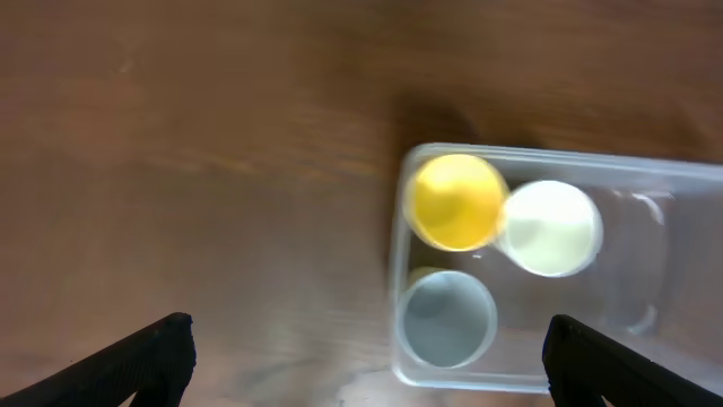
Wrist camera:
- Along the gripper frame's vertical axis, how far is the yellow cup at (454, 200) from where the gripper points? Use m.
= 0.056 down
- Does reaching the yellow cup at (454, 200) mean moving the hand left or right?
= right
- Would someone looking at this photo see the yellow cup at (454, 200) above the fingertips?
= yes
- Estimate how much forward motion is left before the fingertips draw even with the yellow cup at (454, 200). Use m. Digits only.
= 0.198
